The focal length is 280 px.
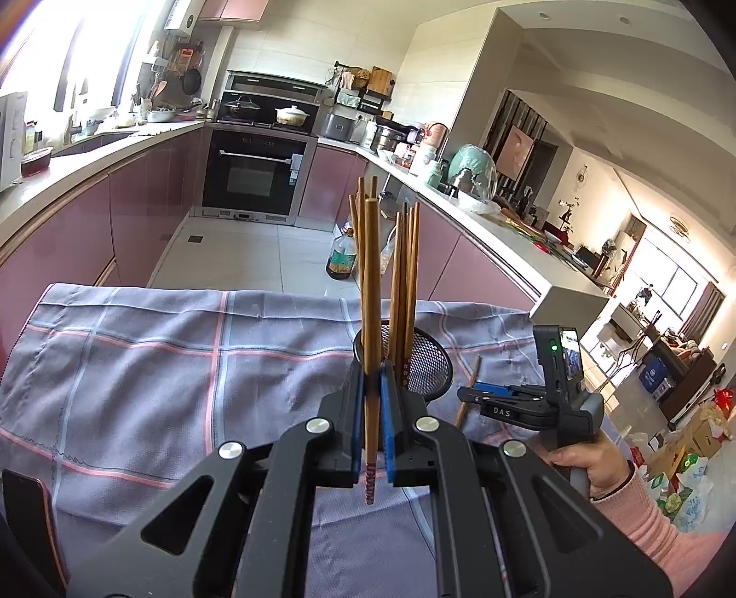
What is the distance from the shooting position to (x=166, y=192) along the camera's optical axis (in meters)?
1.201

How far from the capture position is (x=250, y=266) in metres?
1.668

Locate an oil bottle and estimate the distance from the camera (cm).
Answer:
(343, 258), 178.5 cm

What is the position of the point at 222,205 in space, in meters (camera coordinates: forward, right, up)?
(1.976, -1.189, 0.743)

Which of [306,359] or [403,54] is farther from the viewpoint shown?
[403,54]

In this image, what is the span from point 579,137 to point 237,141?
14.648 feet

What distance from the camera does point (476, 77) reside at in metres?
1.270

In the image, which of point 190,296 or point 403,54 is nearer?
point 190,296

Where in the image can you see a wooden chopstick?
[371, 295]

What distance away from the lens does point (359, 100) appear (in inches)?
85.49

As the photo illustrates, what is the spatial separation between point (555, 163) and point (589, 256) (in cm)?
212.0

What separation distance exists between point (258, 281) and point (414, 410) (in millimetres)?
1632

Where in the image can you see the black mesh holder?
(428,364)

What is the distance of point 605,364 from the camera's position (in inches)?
119.18

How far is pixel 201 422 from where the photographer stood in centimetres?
20.3

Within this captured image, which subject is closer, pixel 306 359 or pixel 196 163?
pixel 306 359

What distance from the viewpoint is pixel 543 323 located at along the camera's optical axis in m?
0.733

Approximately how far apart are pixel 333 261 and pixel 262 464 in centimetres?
176.5

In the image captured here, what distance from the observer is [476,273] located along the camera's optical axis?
0.911 meters

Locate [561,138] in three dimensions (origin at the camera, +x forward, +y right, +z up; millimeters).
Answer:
(3154, 3002, 2493)
